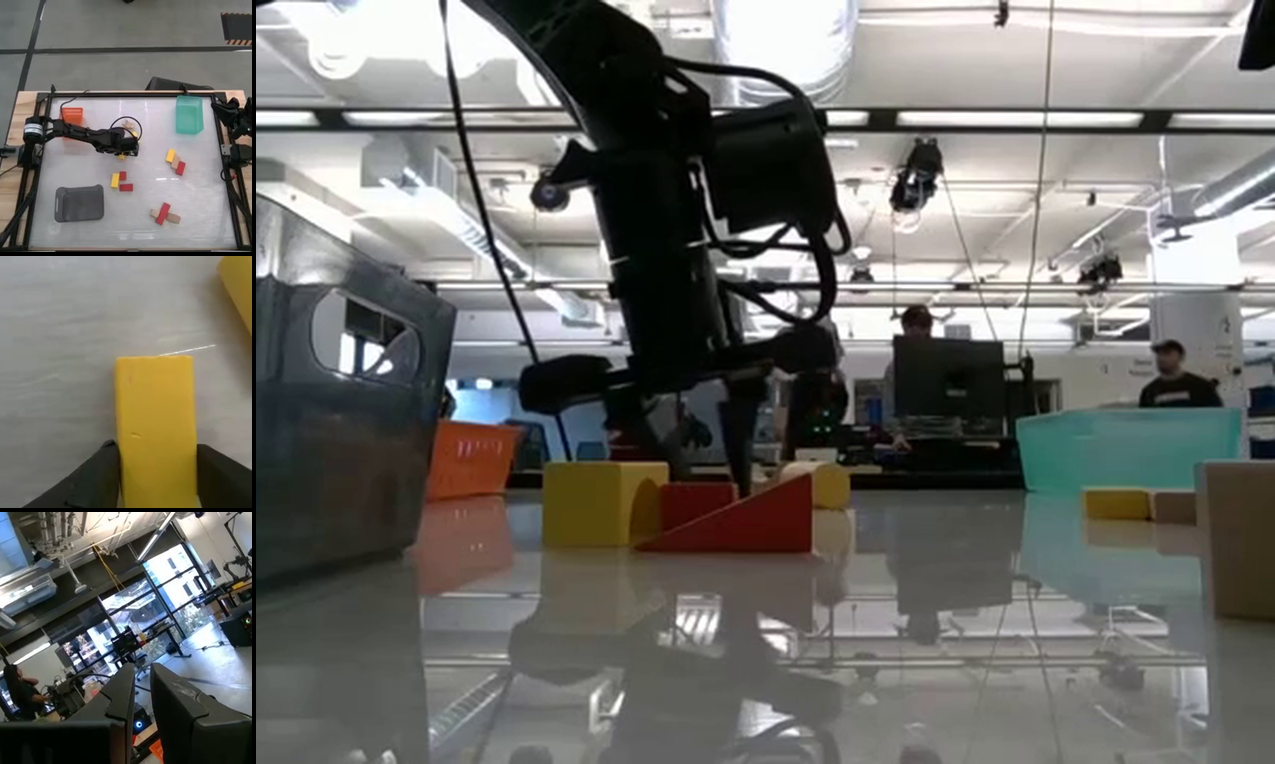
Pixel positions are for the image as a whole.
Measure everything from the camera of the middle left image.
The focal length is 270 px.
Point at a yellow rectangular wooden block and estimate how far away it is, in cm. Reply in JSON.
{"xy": [156, 405], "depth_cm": 9.7}
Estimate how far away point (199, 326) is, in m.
0.110
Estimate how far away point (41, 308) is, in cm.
10.1
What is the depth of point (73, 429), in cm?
10.4
